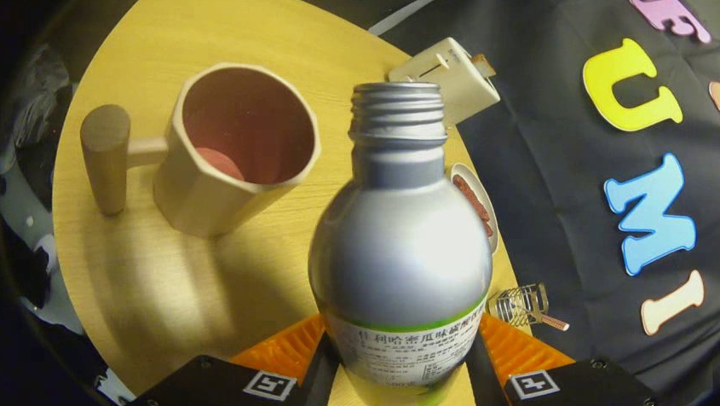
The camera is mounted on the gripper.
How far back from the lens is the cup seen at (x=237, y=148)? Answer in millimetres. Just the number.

242

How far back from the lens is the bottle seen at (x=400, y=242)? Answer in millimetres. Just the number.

74

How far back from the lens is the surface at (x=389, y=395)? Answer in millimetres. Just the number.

103

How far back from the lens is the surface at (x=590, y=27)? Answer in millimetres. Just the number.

480

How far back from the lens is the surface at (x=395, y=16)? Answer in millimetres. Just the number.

866

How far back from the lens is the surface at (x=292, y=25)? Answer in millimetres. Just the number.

477

